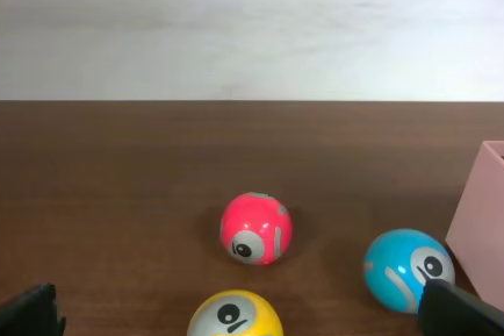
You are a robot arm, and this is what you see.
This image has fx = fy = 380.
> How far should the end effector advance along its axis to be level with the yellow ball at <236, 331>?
Approx. 2.9 inches.
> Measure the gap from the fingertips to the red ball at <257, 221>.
My estimate: 7.7 inches.
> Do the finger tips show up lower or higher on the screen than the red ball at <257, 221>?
In the photo, the finger tips appear lower than the red ball at <257, 221>.
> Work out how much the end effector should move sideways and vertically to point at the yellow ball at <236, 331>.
0.1 inches to the left and 3.8 inches down, then it's aligned.
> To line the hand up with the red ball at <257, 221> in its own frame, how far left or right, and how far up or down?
To center the red ball at <257, 221> on the tool axis, the gripper moves 0.4 inches to the right and 3.6 inches down.
